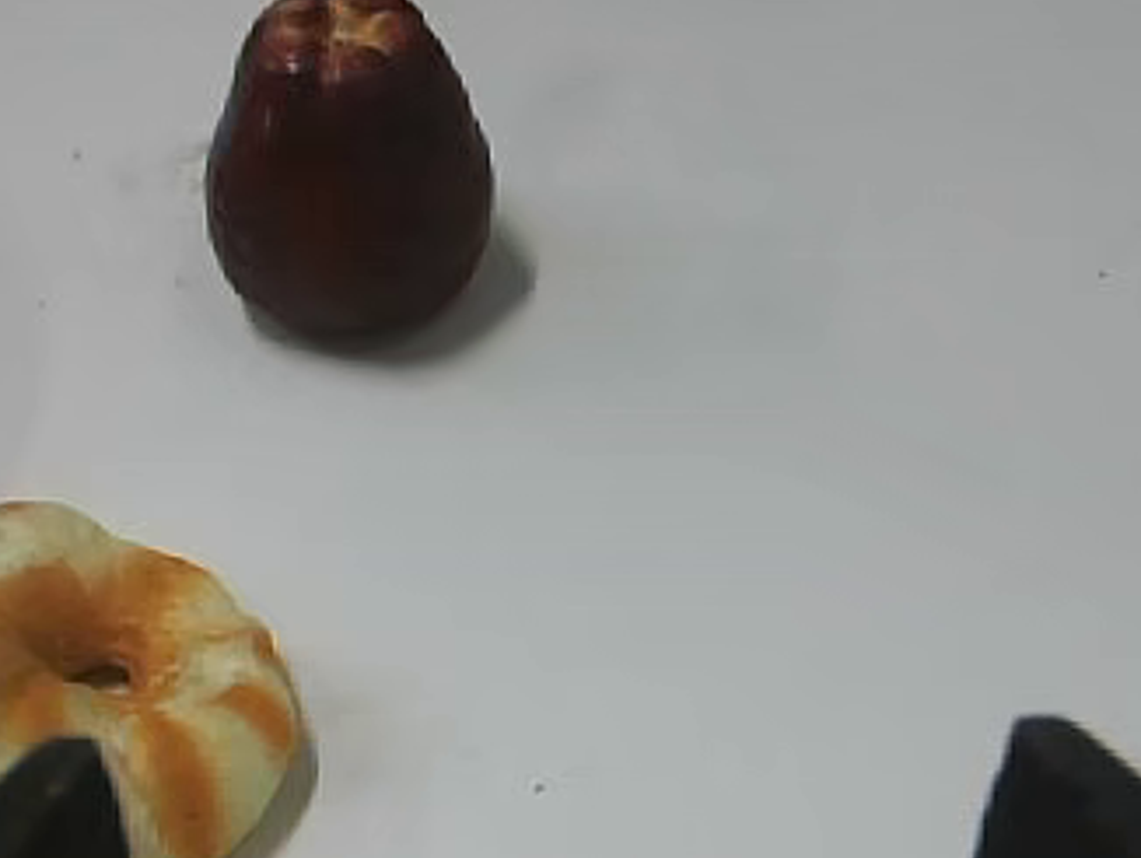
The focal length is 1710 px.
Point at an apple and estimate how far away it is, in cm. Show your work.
Pixel: (351, 187)
Opposite edges: (211, 162), (488, 162)
Apparent size = 488 − 211 = 277 px
Actual size ≈ 6.8 cm
Depth = focal length × actual size / apparent size = 1710 × 6.8 / 277 = 42.0 cm
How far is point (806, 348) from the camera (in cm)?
44.4
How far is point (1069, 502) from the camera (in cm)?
41.1
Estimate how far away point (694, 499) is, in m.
0.42
